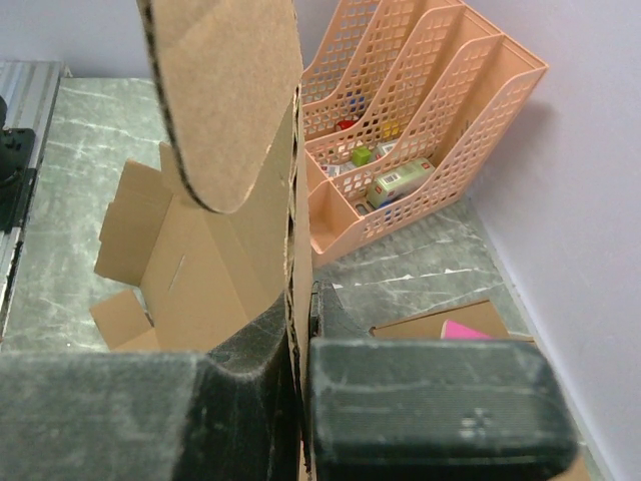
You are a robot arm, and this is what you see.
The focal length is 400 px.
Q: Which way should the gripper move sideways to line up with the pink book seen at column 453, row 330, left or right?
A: Right.
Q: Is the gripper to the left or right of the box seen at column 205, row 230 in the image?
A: Right.
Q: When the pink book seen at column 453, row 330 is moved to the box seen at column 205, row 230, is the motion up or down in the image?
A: Up.
